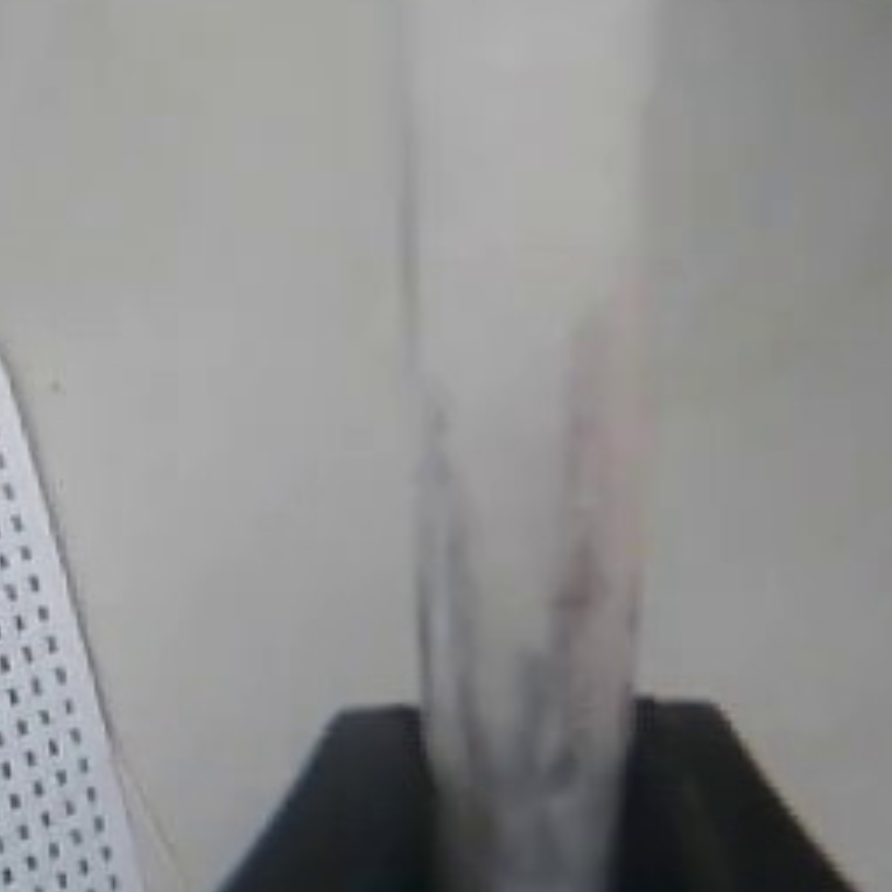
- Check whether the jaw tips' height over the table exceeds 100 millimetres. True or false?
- true
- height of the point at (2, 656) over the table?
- 32 millimetres
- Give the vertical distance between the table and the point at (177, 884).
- 0 millimetres
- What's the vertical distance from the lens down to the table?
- 232 millimetres
